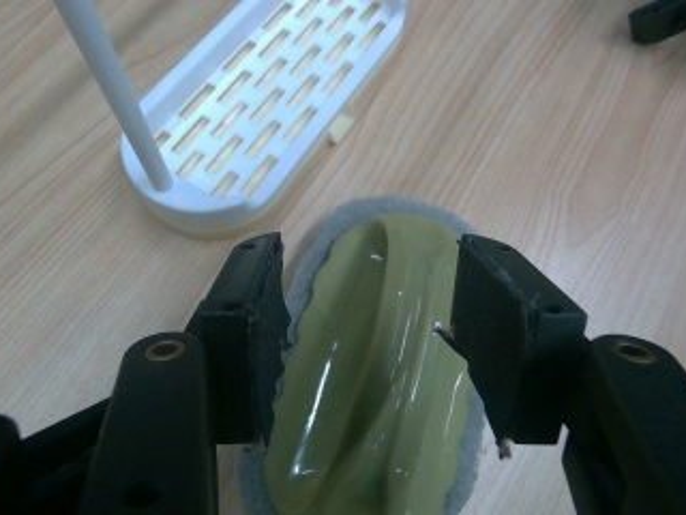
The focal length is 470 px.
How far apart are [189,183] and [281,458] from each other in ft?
0.343

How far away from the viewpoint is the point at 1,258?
186mm

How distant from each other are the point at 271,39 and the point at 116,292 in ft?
0.450

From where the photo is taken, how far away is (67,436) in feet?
0.212

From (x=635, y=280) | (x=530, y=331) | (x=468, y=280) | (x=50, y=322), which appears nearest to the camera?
(x=530, y=331)

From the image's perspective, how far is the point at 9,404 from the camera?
0.168m

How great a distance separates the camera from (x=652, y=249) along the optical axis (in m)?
0.216

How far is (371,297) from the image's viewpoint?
0.152 metres

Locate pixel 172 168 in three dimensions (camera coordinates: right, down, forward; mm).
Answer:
(-72, -37, 193)

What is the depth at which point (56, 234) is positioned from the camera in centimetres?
19.2

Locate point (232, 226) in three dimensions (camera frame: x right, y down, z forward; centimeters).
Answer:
(-4.5, -1.3, 18.8)

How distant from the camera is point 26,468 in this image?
0.059 m

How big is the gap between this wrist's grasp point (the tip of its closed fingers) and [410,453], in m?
0.058

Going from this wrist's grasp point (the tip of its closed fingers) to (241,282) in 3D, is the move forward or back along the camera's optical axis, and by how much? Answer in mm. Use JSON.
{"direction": "back", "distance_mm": 27}

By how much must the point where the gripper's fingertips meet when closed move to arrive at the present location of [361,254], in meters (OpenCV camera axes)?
(0.000, -0.009, 0.044)

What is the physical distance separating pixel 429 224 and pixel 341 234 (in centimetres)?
3.2

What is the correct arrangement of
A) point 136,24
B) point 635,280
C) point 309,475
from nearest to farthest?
point 309,475 < point 635,280 < point 136,24

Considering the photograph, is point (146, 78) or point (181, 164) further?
point (146, 78)

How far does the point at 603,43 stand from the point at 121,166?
261mm

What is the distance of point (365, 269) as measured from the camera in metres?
0.155

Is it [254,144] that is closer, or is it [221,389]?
[221,389]

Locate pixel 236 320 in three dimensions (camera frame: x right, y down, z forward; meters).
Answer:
(-0.017, 0.010, 0.076)

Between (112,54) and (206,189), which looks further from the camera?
(206,189)

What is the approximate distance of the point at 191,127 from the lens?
20.2 centimetres

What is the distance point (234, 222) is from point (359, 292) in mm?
65

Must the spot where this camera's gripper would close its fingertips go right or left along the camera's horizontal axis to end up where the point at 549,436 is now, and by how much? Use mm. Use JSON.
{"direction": "right", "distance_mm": 30}

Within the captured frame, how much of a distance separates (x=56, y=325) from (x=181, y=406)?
0.151 meters
